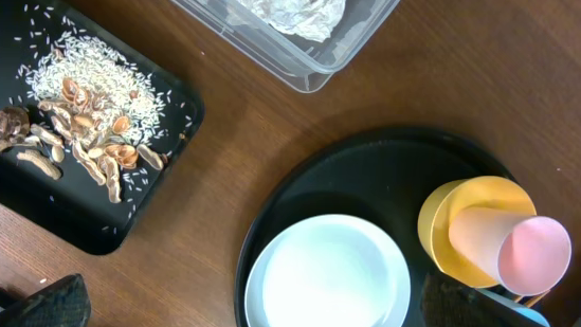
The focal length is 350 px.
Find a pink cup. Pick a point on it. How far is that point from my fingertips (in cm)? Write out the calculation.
Where the fingertips would meet: at (255, 291), depth: about 9.5 cm
Pink cup: at (514, 243), depth: about 31.6 cm
Forward = object depth - fingertip depth = 31.6 - 9.5 = 22.1 cm
Right of the fingertips: about 23.9 cm
Down from the fingertips: about 3.5 cm
Distance = sqrt(forward^2 + right^2 + down^2) = sqrt(22.1^2 + 23.9^2 + 3.5^2) = 32.7 cm
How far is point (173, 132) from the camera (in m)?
0.355
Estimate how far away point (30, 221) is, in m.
0.350
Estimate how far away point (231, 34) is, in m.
0.350
